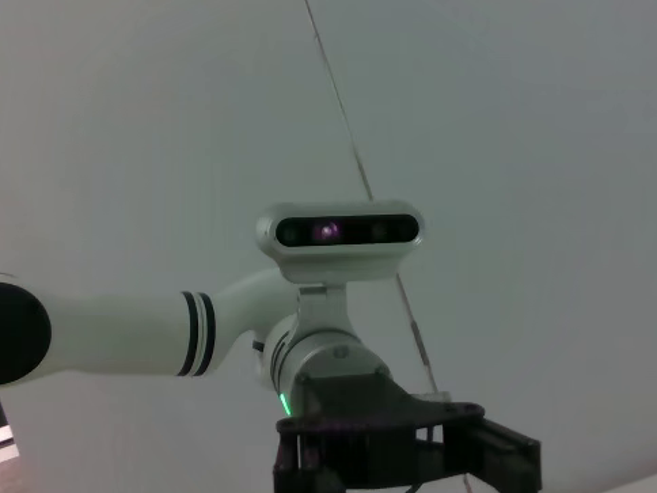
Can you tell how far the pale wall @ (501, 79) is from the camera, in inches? around 30.2 in
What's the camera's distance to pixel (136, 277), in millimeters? around 758 mm
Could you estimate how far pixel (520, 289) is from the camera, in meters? around 0.774 m
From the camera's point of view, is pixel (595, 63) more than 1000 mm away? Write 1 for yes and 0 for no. 0
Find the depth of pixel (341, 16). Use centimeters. around 75.3 cm
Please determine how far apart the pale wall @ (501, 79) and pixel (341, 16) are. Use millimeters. around 161 mm
